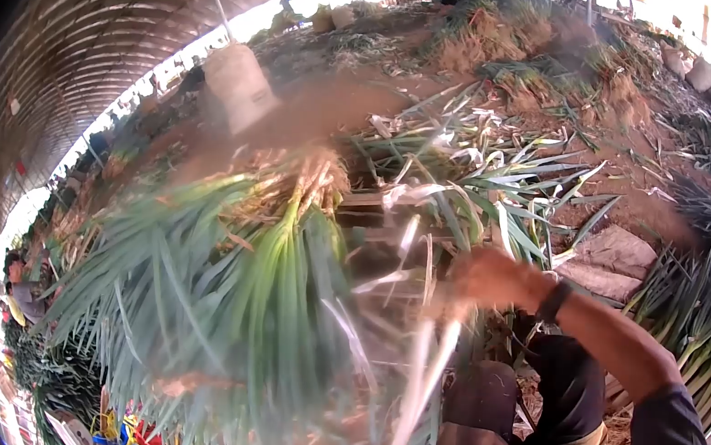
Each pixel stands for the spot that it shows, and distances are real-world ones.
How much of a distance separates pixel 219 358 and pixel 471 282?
462 mm

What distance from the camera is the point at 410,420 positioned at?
13.34 inches

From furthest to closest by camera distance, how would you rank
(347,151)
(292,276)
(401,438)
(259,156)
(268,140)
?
(268,140)
(347,151)
(259,156)
(292,276)
(401,438)

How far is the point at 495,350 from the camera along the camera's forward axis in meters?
0.491

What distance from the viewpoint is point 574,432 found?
0.252 meters

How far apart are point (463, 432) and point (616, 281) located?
812 mm

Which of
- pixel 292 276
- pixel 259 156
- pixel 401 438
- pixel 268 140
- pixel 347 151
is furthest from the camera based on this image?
pixel 268 140

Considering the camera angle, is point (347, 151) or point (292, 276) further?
point (347, 151)

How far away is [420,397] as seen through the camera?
360 millimetres

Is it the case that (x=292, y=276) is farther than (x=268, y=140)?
No

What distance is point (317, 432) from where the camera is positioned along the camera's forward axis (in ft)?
1.647

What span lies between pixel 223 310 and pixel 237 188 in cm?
31.3

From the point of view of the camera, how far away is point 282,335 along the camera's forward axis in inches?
20.42

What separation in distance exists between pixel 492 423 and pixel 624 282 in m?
0.792

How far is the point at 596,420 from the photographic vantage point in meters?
0.245

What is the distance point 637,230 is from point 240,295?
4.641 ft

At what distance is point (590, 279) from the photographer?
28.18 inches

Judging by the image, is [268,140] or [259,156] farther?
[268,140]

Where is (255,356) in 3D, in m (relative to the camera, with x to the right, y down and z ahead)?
(-0.197, 0.253, 0.475)

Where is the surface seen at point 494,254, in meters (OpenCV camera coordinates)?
(0.202, 0.046, 0.374)

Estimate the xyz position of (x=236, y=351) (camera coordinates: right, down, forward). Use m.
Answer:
(-0.228, 0.236, 0.454)

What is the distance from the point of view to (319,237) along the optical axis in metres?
0.695

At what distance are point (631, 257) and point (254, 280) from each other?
48.39 inches
